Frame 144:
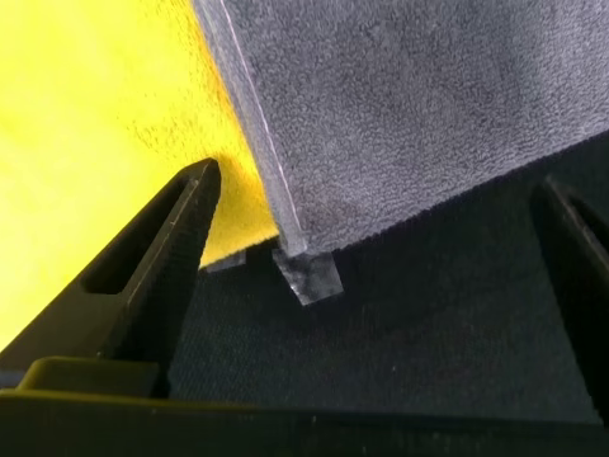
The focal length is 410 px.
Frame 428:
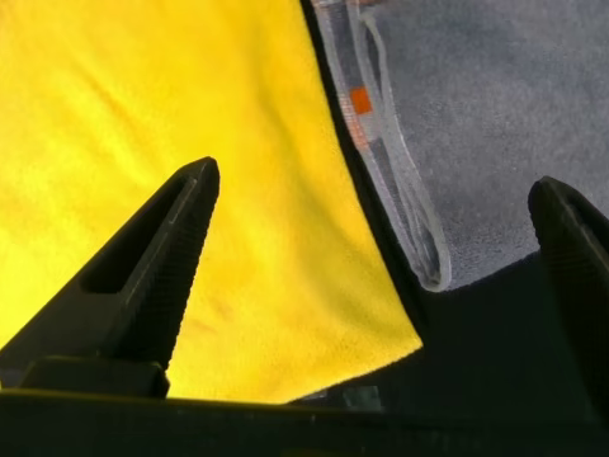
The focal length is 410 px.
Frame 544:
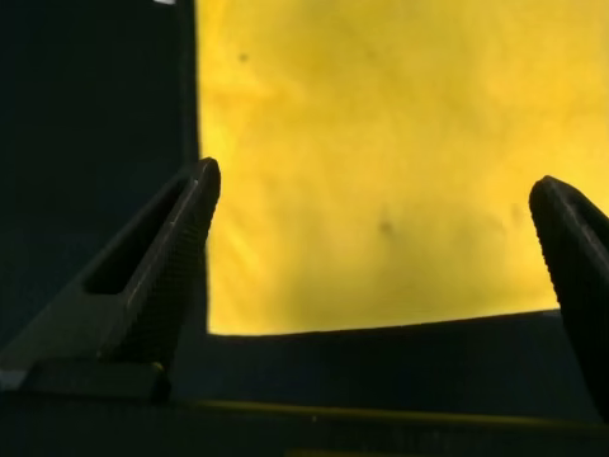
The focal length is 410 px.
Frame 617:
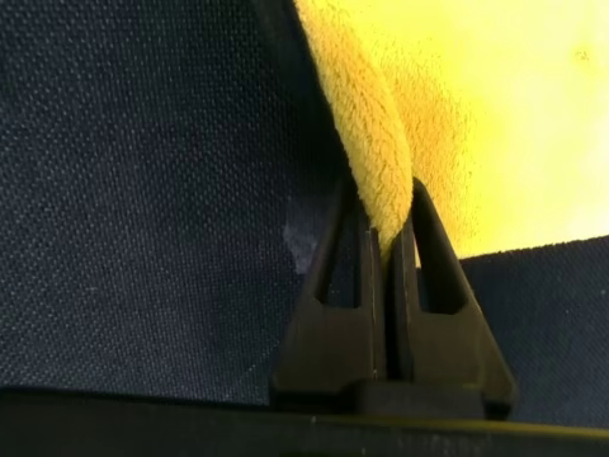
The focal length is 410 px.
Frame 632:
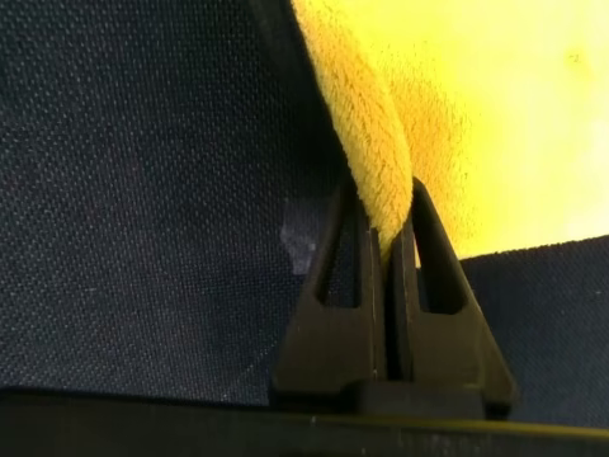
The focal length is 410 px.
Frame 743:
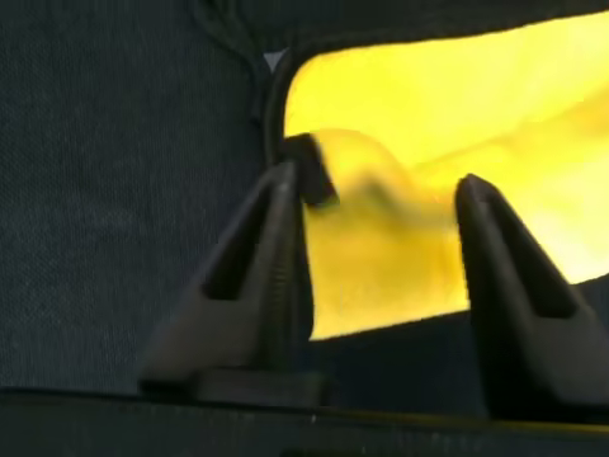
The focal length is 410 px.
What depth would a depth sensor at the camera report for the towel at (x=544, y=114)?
207 mm
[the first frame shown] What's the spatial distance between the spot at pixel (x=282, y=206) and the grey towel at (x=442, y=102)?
60 mm
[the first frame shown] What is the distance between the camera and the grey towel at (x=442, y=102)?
126 mm
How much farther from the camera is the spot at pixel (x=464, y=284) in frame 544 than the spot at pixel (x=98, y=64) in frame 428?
33 mm
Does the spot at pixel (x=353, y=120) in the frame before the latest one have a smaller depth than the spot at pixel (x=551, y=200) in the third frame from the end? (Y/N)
Y
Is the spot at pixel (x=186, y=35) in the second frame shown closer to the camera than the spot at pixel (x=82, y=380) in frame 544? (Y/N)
N
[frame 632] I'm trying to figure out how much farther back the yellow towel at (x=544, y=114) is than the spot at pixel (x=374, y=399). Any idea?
60 mm
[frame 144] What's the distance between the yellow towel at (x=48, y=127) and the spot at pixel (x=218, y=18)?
55 mm
